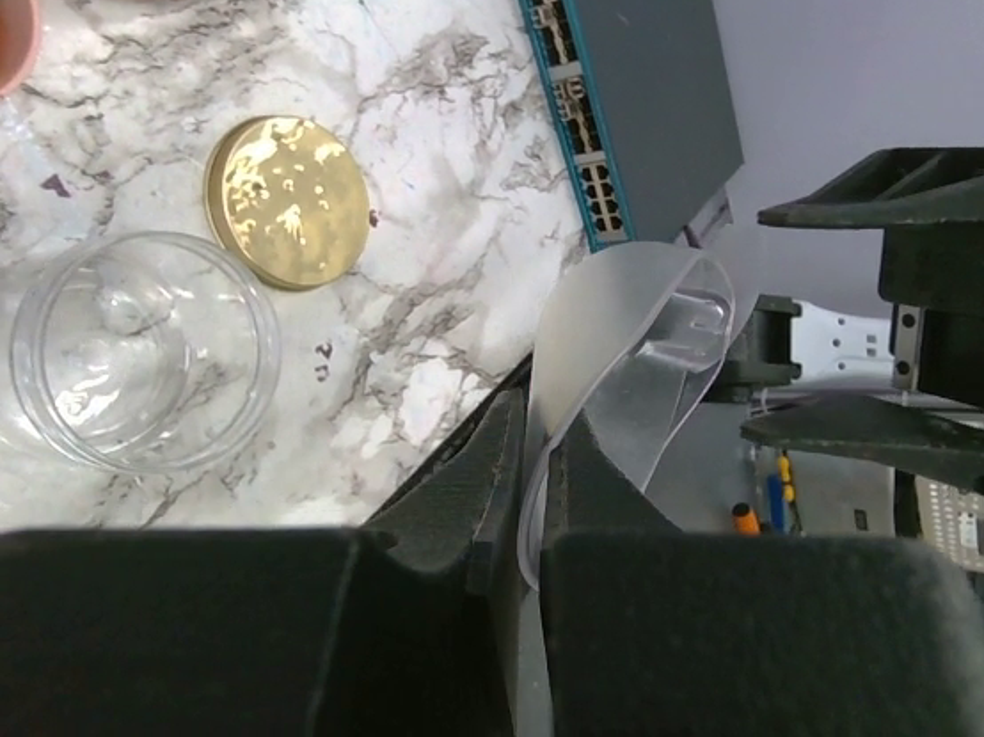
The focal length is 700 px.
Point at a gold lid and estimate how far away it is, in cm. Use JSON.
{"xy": [288, 203], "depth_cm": 33.0}
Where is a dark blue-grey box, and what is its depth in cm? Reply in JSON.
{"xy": [622, 45], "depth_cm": 55.2}
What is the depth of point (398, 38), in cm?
40.8
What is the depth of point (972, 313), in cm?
26.0
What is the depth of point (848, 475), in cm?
95.1
